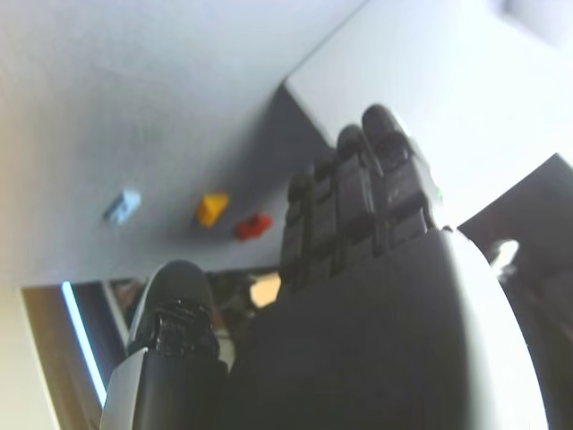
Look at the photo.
[request] The spot at [166, 95] closer than 11 cm to the lens? (yes/no)
[reply] no
[request] I need the actual distance from the spot at [200, 137] to the spot at [121, 313], not the on-screen one. Reply in plain English.
[reply] ~54.1 cm
[request] the depth at the spot at [46, 219]? Reply in plain English.
[reply] Estimated at 25.5 cm.
